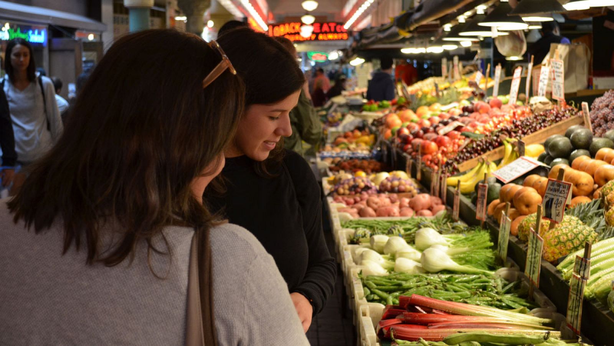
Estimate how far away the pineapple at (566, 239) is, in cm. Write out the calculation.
Edge pixels: (543, 257), (594, 229)
Physical span ~ 25.6 cm
Span in the image = sqrt((594 - 543)**2 + (257 - 229)**2) = 58 px
Focal length ~ 660 px
Depth = focal length * physical span / span in the image = 660 * 25.6 / 58 = 291.3 cm
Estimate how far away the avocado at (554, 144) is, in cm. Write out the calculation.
Edge pixels: (543, 146), (567, 138)
Physical span ~ 16.9 cm
Span in the image = sqrt((567 - 543)**2 + (146 - 138)**2) = 25 px
Depth = focal length * physical span / span in the image = 660 * 16.9 / 25 = 446.2 cm
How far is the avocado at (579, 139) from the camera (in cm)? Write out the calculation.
Edge pixels: (568, 137), (593, 137)
Physical span ~ 15.7 cm
Span in the image = 593 - 568 = 25 px
Depth = focal length * physical span / span in the image = 660 * 15.7 / 25 = 414.5 cm
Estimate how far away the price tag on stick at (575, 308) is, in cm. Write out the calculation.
Edge pixels: (579, 275), (573, 331)
Physical span ~ 20.8 cm
Span in the image = sqrt((579 - 573)**2 + (331 - 275)**2) = 56 px
Depth = focal length * physical span / span in the image = 660 * 20.8 / 56 = 245.1 cm
